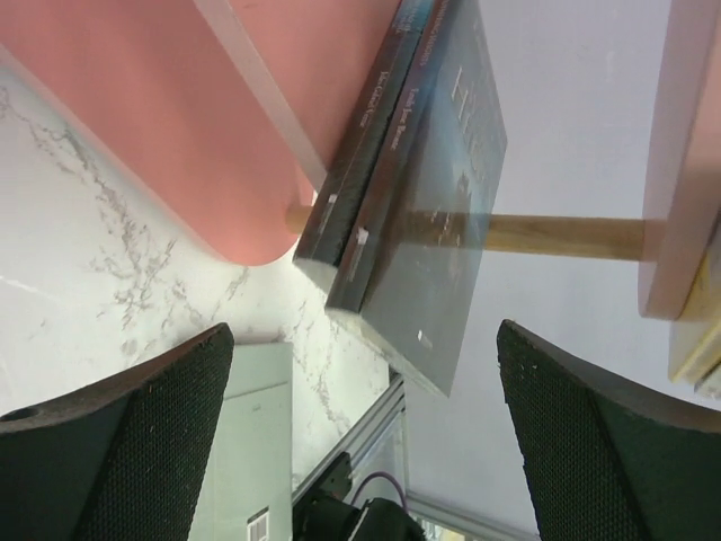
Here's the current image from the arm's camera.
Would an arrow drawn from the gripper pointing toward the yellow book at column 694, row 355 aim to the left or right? Right.
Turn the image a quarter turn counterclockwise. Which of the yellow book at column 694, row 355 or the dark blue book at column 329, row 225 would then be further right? The yellow book.
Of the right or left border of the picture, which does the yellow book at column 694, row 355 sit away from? Left.
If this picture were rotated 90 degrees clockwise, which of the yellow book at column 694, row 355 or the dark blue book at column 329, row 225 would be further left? The yellow book.
